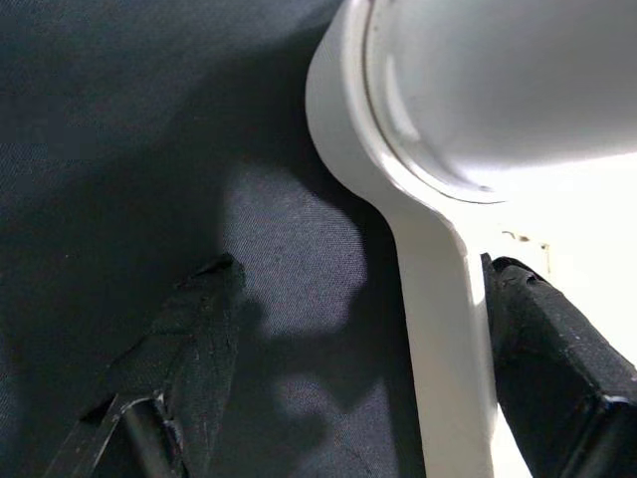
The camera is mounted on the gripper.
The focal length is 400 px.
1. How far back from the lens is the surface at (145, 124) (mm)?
Approximately 103 mm.
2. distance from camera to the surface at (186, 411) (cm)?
Approximately 6.5 cm.
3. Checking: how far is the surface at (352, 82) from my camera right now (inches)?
Approximately 3.0 in.
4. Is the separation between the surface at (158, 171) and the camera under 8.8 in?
Yes.
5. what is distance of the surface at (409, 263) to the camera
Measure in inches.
Approximately 4.1 in.
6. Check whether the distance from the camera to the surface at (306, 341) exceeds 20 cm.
No.
